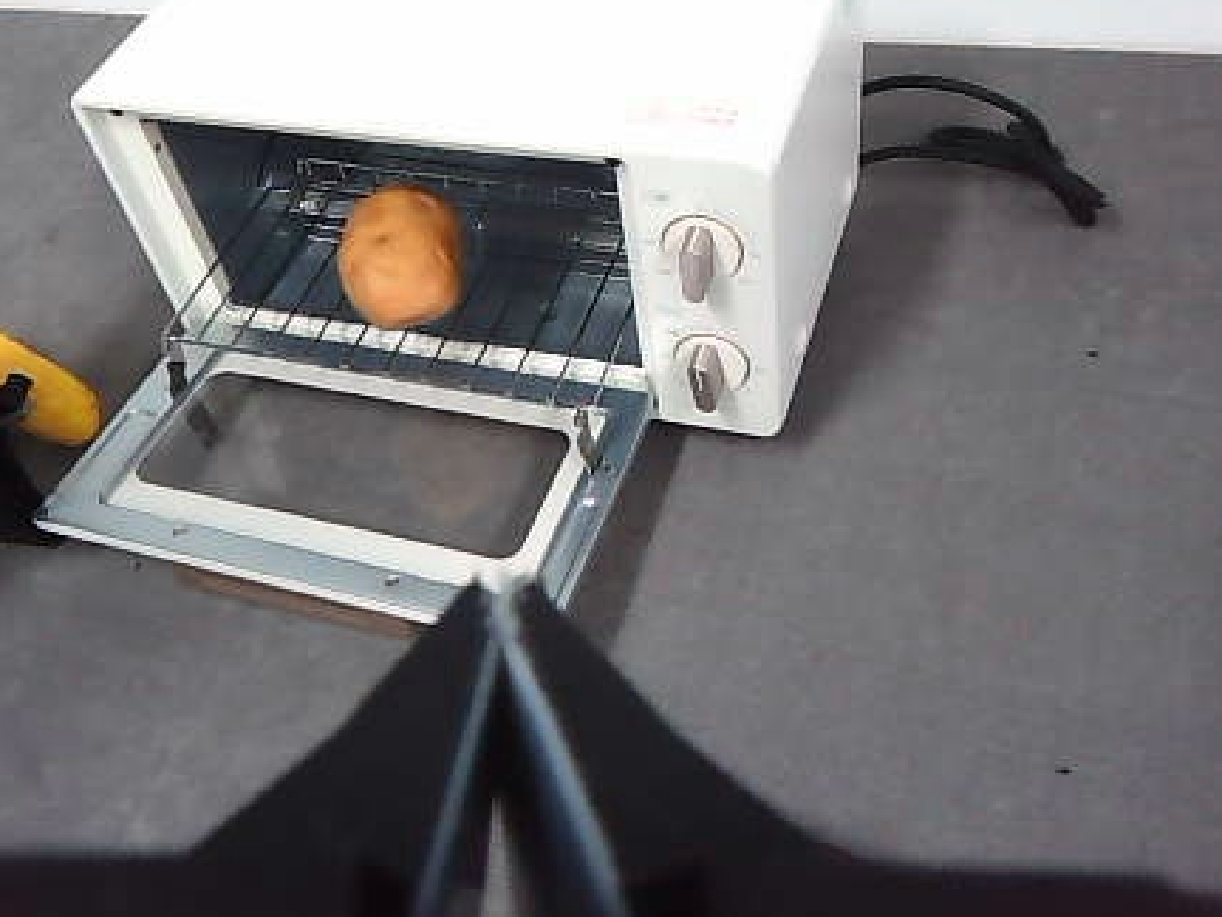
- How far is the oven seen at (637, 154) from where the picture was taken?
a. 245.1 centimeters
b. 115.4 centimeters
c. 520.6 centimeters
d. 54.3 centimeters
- d
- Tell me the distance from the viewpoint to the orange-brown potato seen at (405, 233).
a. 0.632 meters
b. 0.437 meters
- a
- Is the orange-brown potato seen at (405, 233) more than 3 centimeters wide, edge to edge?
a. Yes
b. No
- a
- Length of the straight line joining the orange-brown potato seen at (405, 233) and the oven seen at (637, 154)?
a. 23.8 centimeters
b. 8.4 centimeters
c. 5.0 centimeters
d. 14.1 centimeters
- d
